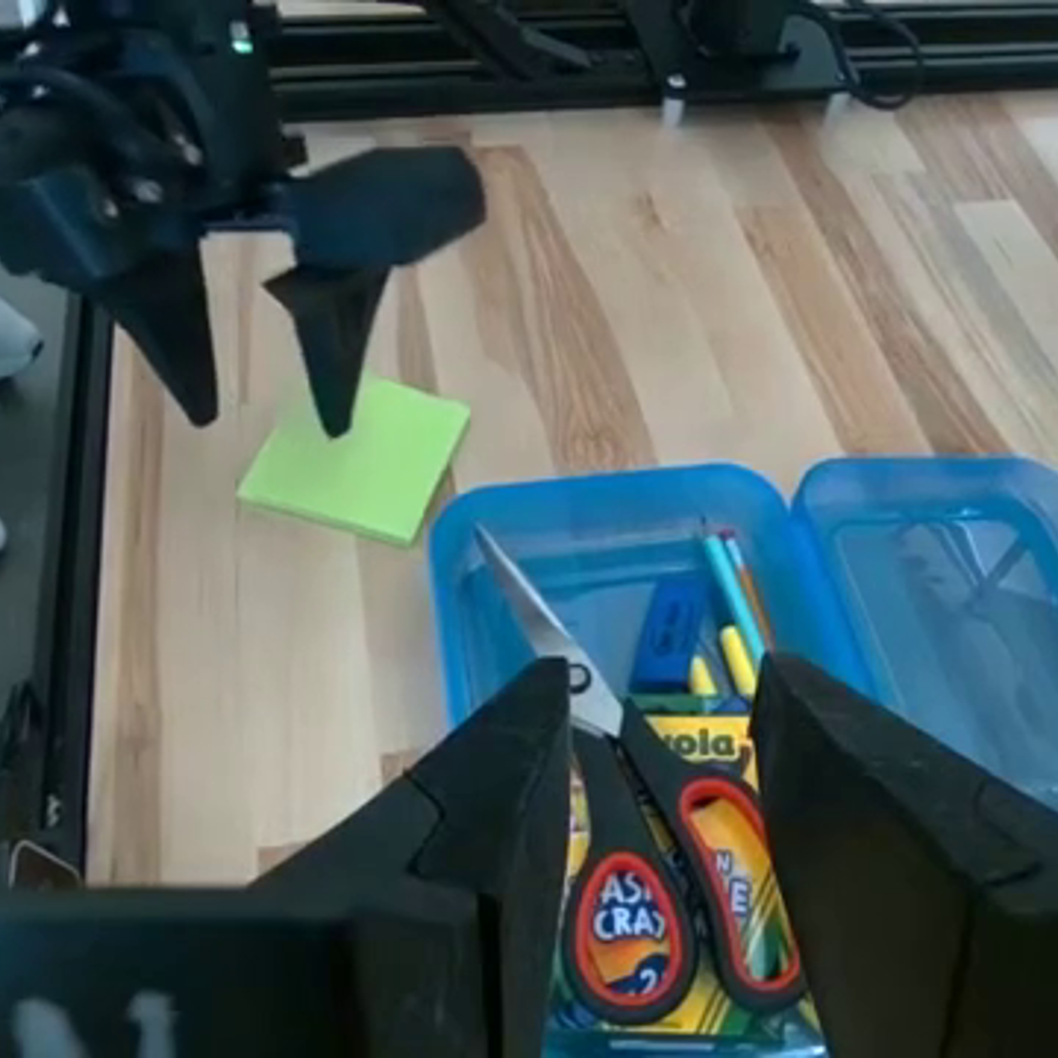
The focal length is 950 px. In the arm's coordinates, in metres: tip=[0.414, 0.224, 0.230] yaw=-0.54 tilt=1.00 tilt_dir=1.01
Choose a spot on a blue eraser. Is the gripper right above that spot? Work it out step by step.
Blue eraser: at (677, 603)
Going straight down, the gripper lands at: (581, 1010)
Error right in the picture ≈ 0.038 m
Error up in the picture ≈ 0.150 m
Picture right, in the arm's axes = (cos(yaw), sin(yaw)) = (cos(-0.54), sin(-0.54)) = (0.858, -0.514)
Picture up, in the arm's axes = (-sin(yaw), cos(yaw)) = (0.514, 0.858)
Move = error right · picture right + error up · picture up = 0.038 · (0.858, -0.514) + 0.150 · (0.514, 0.858) = (0.110, 0.109) m
Target = tip + move = (0.414, 0.224) + (0.110, 0.109) = (0.524, 0.333) m
Distance to move = √(0.110² + 0.109²) = 0.155 m
Lined up (within 0.02 m)? 0.155 ≥ 0.02, so no
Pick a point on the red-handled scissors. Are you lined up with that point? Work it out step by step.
Red-handled scissors: at (633, 927)
Going straight down, the gripper lands at: (581, 1010)
Error right in the picture ≈ 0.015 m
Error up in the picture ≈ 0.022 m
Picture right, in the arm's axes = (cos(yaw), sin(yaw)) = (cos(-0.54), sin(-0.54)) = (0.858, -0.514)
Picture up, in the arm's axes = (-sin(yaw), cos(yaw)) = (0.514, 0.858)
Move = error right · picture right + error up · picture up = 0.015 · (0.858, -0.514) + 0.022 · (0.514, 0.858) = (0.024, 0.011) m
Target = tip + move = (0.414, 0.224) + (0.024, 0.011) = (0.438, 0.235) m
Distance to move = √(0.024² + 0.011²) = 0.026 m
Lined up (within 0.02 m)? 0.026 ≥ 0.02, so no
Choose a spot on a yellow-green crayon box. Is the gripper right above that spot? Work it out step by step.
Yellow-green crayon box: at (712, 739)
Going straight down, the gripper lands at: (581, 1010)
Error right in the picture ≈ 0.043 m
Error up in the picture ≈ 0.083 m
Picture right, in the arm's axes = (cos(yaw), sin(yaw)) = (cos(-0.54), sin(-0.54)) = (0.858, -0.514)
Picture up, in the arm's axes = (-sin(yaw), cos(yaw)) = (0.514, 0.858)
Move = error right · picture right + error up · picture up = 0.043 · (0.858, -0.514) + 0.083 · (0.514, 0.858) = (0.080, 0.049) m
Target = tip + move = (0.414, 0.224) + (0.080, 0.049) = (0.494, 0.273) m
Distance to move = √(0.080² + 0.049²) = 0.094 m
Lined up (within 0.02 m)? 0.094 ≥ 0.02, so no
